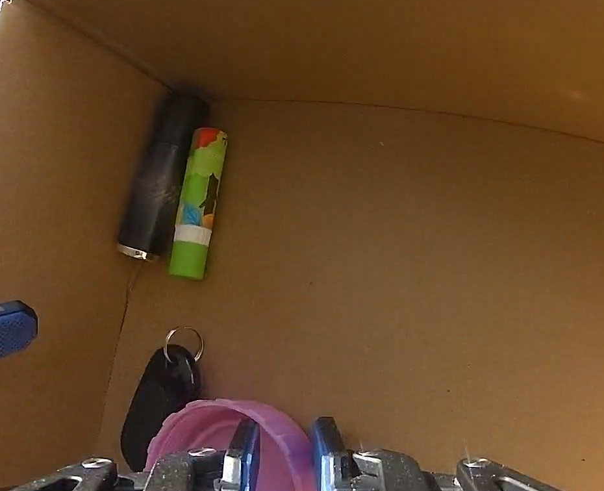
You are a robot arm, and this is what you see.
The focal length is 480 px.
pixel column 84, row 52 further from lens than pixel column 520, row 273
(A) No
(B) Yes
B
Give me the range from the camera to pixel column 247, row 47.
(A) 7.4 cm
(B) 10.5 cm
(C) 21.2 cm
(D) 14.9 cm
D
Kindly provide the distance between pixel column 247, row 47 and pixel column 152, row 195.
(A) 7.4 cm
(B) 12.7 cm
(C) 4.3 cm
A
